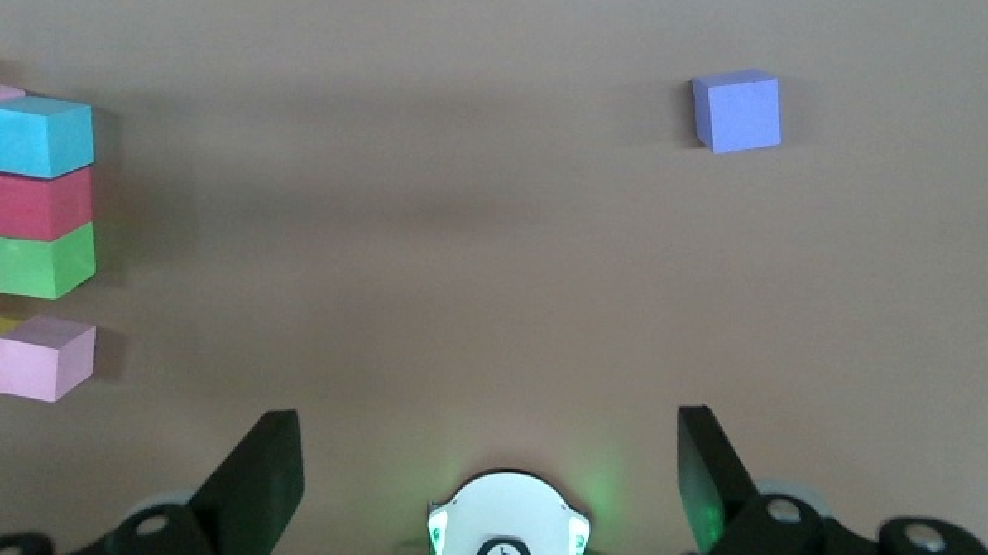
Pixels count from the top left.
Operator: how should the end effector move to reach the purple cube at [735, 108], relative to itself
A) 189 millimetres right, 78 millimetres down, 400 millimetres forward B) 189 millimetres left, 78 millimetres down, 400 millimetres forward C) 189 millimetres left, 78 millimetres up, 400 millimetres forward D) 189 millimetres right, 78 millimetres up, 400 millimetres forward
Robot: D
